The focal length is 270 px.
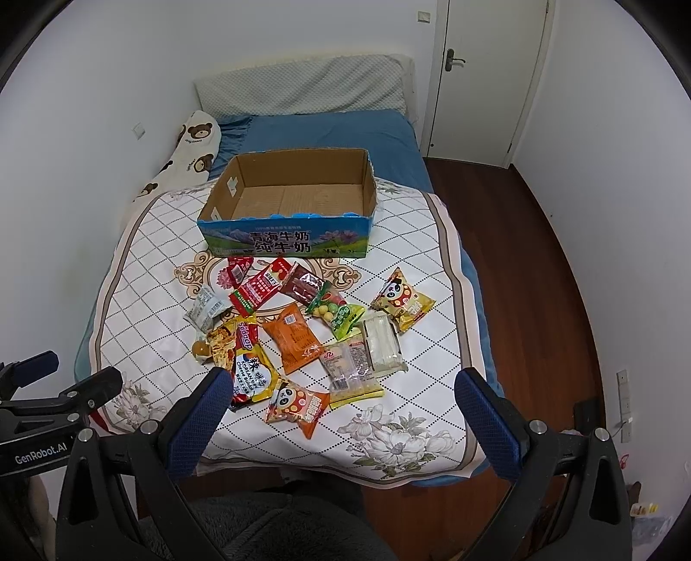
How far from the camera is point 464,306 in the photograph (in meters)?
0.48

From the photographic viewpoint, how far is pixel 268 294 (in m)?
0.52

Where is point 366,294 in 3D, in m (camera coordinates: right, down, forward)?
(0.044, 0.006, 0.490)

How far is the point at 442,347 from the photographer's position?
44.0 centimetres

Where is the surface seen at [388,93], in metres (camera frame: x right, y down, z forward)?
(0.333, -1.444, 1.523)

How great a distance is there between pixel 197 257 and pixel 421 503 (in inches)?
50.26

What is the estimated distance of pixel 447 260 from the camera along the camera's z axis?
0.53 meters

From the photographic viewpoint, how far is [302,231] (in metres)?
0.49

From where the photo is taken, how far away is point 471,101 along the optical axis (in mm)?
1514

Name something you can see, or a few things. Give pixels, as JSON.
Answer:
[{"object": "closed door", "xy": [488, 74]}]

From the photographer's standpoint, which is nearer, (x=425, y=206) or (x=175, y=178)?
(x=425, y=206)

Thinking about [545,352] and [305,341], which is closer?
[305,341]

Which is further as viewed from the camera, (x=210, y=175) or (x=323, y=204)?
(x=210, y=175)

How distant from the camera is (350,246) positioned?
51.3 cm

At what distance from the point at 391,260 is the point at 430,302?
116 mm

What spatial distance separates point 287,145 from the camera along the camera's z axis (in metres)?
1.46

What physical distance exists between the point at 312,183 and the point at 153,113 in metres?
1.39

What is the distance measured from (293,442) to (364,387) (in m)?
0.15
